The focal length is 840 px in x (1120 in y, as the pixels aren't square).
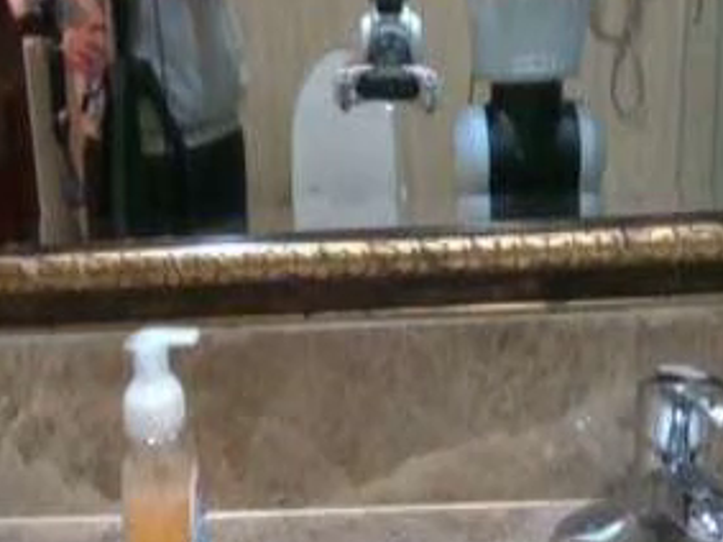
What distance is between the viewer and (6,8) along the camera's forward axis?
4.735 feet

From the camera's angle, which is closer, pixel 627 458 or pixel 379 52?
pixel 627 458

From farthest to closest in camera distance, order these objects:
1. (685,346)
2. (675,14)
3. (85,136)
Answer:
(675,14)
(85,136)
(685,346)

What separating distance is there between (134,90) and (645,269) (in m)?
0.913

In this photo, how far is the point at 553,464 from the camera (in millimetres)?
497

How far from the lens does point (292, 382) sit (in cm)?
49.6

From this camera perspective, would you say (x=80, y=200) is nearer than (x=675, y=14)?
Yes

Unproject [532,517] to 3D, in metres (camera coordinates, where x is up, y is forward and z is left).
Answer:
(-0.110, 0.489, -0.102)

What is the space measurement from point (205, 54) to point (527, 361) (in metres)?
0.849

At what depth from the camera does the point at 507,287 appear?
482 mm

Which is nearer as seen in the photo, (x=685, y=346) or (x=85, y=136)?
(x=685, y=346)

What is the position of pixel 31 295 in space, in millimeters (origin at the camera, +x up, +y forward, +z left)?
(-11, 492, 198)

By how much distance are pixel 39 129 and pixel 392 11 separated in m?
0.842

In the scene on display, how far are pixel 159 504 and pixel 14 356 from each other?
0.490 ft

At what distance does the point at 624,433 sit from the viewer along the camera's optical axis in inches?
19.43

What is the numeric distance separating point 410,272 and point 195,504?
0.156 metres

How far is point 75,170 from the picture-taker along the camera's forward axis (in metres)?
1.272

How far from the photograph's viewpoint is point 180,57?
1.211 m

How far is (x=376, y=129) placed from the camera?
1812 millimetres

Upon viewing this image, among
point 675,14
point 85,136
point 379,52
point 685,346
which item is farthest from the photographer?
point 675,14

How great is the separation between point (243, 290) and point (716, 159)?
1.826 meters

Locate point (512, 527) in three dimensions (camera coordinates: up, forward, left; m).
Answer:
(-0.113, 0.481, -0.089)

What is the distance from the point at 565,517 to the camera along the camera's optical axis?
0.468 meters
